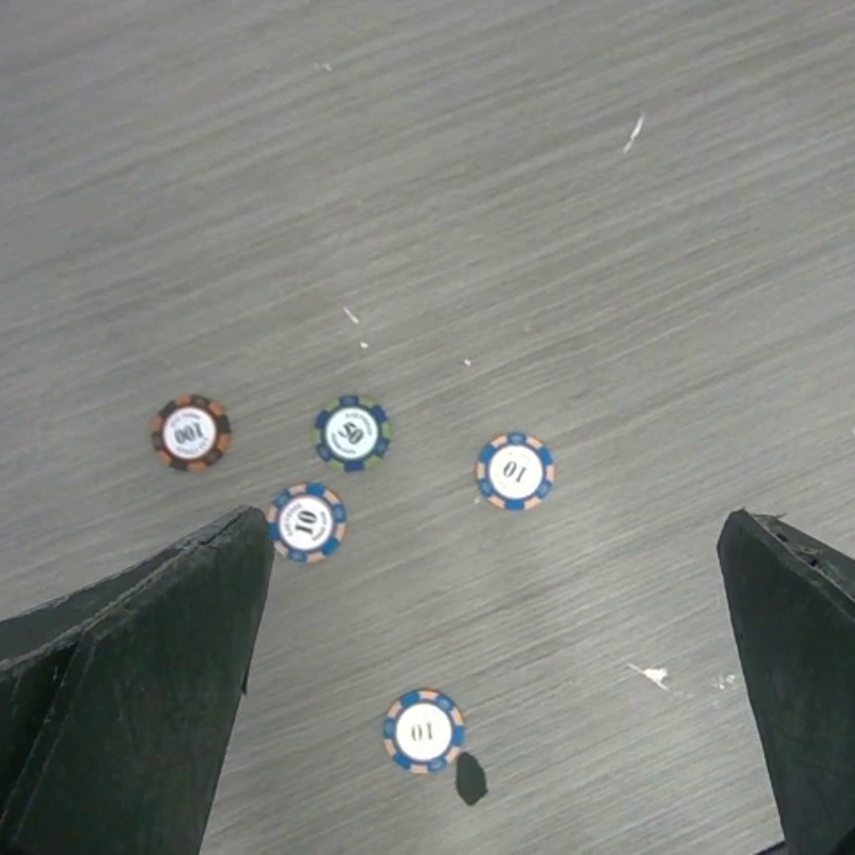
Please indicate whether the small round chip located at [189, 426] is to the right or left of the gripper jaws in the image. left
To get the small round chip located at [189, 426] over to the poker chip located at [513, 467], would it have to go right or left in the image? right
